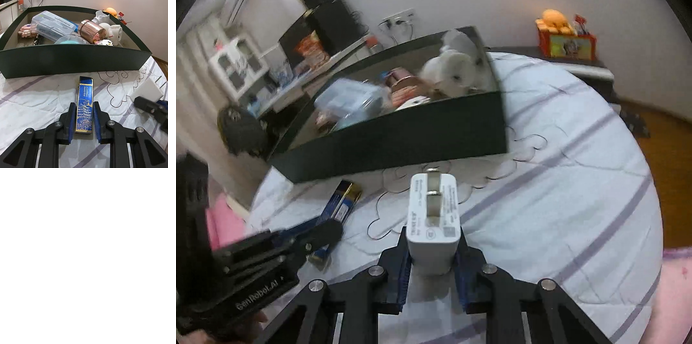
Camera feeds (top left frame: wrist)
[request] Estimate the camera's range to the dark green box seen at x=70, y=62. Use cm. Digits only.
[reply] 12.9
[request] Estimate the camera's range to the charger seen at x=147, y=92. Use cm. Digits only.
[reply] 12.6
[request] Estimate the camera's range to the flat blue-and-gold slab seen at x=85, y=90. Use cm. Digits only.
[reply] 12.7
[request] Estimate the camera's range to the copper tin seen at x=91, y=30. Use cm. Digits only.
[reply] 17.8
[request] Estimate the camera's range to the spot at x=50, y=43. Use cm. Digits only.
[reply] 17.8
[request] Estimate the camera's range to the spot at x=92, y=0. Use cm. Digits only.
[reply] 88.2
